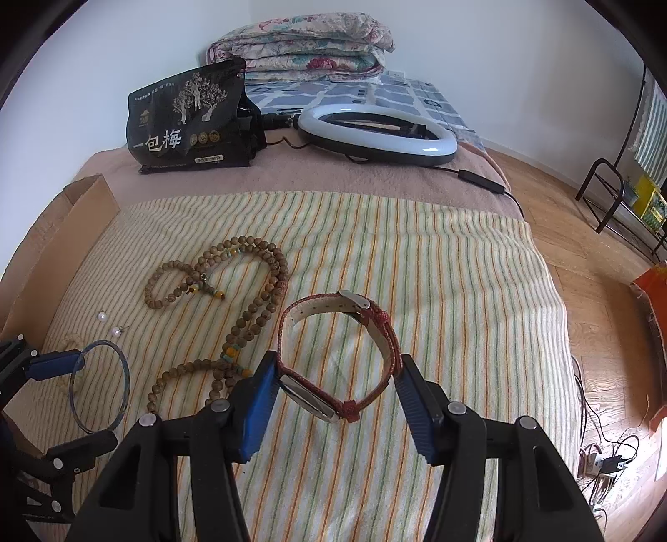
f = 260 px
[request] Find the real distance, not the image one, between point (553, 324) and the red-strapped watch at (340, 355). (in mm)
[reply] roughly 192 mm
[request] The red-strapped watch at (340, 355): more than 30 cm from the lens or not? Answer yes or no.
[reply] no
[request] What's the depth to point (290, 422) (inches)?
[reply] roughly 5.2 in
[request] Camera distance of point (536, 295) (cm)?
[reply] roughly 17.8 cm
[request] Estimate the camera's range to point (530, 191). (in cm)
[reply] roughly 95.3 cm
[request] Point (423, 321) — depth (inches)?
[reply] roughly 6.6 in
